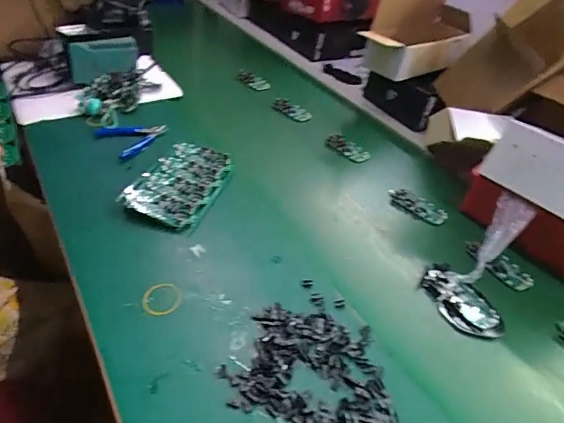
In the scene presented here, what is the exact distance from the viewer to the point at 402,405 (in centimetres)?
45.7

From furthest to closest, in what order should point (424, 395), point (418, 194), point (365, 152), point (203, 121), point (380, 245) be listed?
point (203, 121) > point (365, 152) > point (418, 194) > point (380, 245) > point (424, 395)

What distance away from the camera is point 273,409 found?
0.435 meters

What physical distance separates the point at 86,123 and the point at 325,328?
0.594m

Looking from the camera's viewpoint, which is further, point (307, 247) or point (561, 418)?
point (307, 247)

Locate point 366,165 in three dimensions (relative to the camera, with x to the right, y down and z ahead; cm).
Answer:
(16.1, -8.9, 83.3)

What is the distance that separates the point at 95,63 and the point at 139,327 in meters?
0.644

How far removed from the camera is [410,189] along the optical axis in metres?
0.775

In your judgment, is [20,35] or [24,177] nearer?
[24,177]

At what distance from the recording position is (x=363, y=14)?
117.7 centimetres

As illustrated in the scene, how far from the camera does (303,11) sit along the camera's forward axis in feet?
3.695

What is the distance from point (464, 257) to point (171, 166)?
1.641 ft

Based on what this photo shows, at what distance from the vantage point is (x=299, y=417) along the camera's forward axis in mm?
431

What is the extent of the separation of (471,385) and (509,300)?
0.537 feet

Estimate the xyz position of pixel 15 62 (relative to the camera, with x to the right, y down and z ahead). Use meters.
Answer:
(-0.638, -0.357, 0.962)

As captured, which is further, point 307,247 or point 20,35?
point 20,35

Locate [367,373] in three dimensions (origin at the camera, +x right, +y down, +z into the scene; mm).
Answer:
(93, 178, 478)

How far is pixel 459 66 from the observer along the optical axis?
834 millimetres

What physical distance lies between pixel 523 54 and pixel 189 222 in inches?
27.97

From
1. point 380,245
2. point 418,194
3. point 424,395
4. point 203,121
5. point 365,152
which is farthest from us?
point 203,121

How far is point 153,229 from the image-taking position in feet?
2.012

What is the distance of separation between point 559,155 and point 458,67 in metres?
0.297

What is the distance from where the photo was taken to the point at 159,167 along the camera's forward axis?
682 mm
